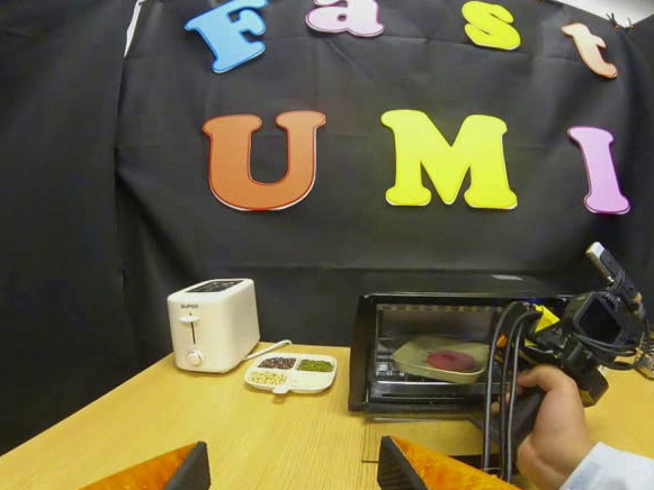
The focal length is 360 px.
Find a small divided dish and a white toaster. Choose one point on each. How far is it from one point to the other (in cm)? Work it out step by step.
Small divided dish: pixel (284, 372), depth ≈ 57.3 cm
White toaster: pixel (214, 307), depth ≈ 58.2 cm
Difference in the image plane ≈ 16.7 cm
Depth difference = 58.2 - 57.3 = 0.9 cm
Distance = sqrt(difference in the image plane^2 + depth difference^2) = sqrt(16.7^2 + 0.9^2) = 16.7 cm
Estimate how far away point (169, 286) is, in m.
0.898
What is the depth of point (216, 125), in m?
0.797
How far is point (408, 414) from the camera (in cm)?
45.4
